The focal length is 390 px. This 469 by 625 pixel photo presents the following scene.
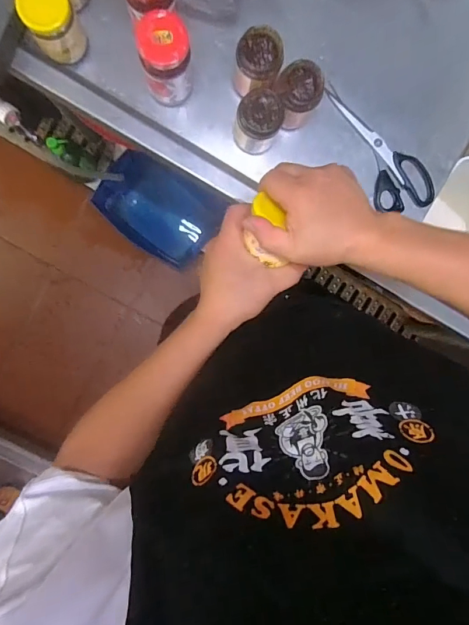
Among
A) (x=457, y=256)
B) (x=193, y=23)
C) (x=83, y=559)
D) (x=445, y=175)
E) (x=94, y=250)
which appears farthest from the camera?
(x=94, y=250)

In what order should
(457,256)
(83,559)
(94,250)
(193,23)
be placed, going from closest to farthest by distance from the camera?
(83,559) → (457,256) → (193,23) → (94,250)

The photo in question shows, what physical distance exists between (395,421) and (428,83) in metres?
0.612

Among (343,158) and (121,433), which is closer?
(121,433)

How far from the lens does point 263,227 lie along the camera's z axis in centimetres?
36.6

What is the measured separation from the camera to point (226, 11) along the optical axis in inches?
22.12

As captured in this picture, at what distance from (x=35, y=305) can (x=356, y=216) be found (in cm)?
134.1

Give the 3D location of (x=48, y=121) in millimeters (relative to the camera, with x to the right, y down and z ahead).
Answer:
(-623, -639, 1313)

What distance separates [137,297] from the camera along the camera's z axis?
1418mm

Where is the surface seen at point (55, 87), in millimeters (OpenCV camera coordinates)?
(-271, -340, 592)

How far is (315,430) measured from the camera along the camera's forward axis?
0.910ft

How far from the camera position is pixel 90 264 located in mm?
1399

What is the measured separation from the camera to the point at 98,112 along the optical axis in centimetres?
60.7

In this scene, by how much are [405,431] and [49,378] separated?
1.392m

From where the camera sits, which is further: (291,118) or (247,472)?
(291,118)

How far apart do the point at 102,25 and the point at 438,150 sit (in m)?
0.565

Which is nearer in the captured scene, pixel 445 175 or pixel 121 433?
pixel 121 433

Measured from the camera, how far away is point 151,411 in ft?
1.283

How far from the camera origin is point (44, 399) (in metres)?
1.392

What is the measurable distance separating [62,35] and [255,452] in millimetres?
611

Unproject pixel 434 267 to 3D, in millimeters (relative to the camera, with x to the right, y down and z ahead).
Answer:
(172, -39, 338)

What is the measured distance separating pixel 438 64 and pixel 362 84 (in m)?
0.125

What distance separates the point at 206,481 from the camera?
0.264 m
